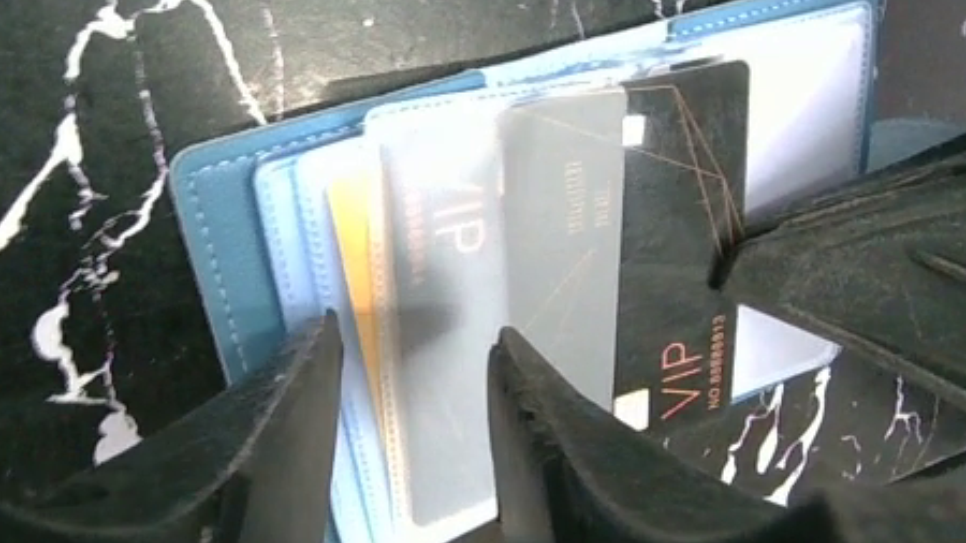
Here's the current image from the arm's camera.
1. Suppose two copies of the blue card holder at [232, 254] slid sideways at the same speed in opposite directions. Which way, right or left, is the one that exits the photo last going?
right
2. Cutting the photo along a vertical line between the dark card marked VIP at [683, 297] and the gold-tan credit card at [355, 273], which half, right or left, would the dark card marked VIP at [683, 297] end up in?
right
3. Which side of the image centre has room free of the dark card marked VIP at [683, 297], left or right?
left
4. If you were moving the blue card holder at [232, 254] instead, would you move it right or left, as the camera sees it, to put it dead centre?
right
